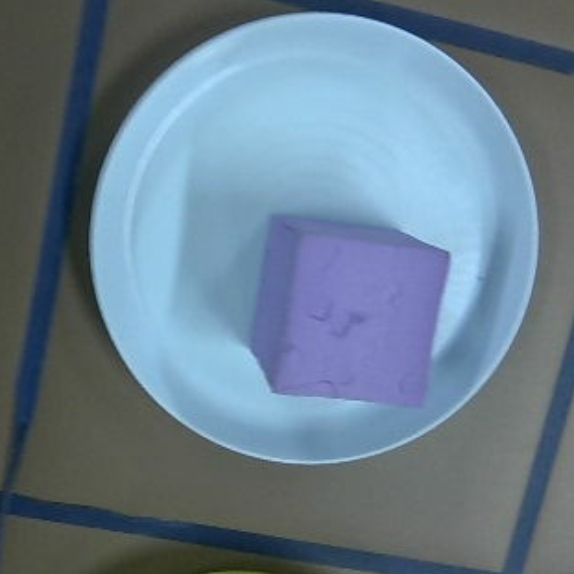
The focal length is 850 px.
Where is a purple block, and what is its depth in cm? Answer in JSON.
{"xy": [347, 312], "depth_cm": 31.1}
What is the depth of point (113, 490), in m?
0.38
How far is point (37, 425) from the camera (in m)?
0.37
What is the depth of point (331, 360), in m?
0.31
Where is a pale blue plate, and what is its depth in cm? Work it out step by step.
Location: (174, 163)
Opposite edges: (313, 13), (313, 464)
Size in pixels = 464 - 13 = 451 px
Physical size ≈ 19.1 cm
Depth = focal length × physical size / size in pixels = 850 × 19.1 / 451 = 36.0 cm
